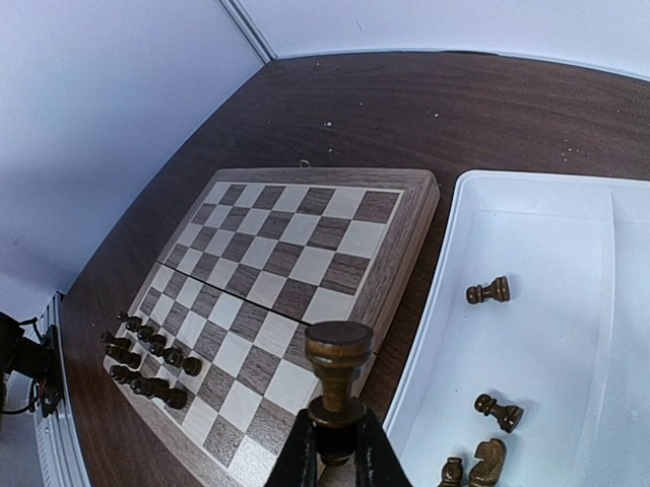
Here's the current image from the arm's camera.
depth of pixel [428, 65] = 39.6 cm.
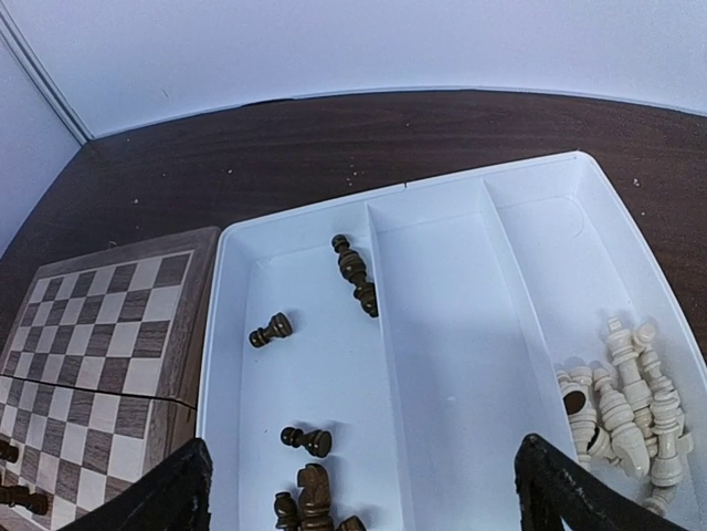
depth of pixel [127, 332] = 24.7 cm.
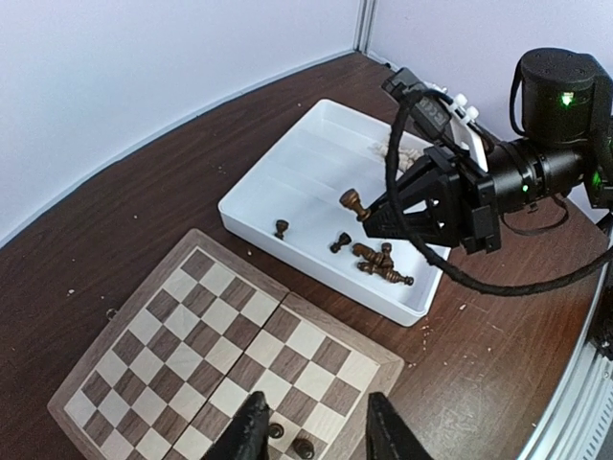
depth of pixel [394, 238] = 26.5 cm.
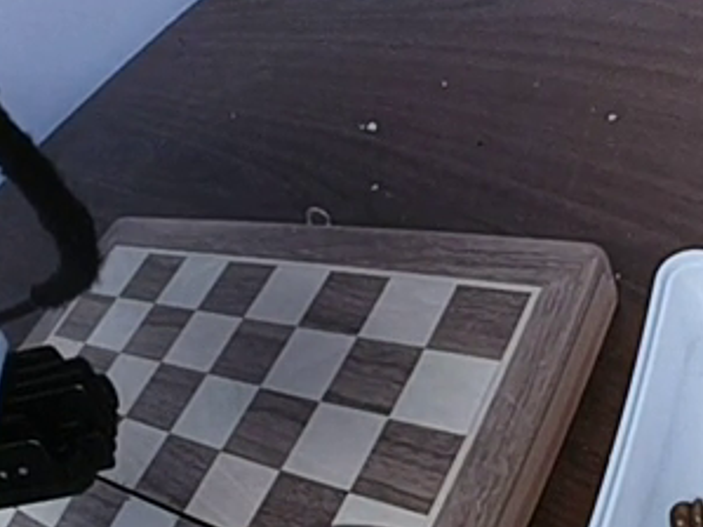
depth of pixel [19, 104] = 69.3 cm.
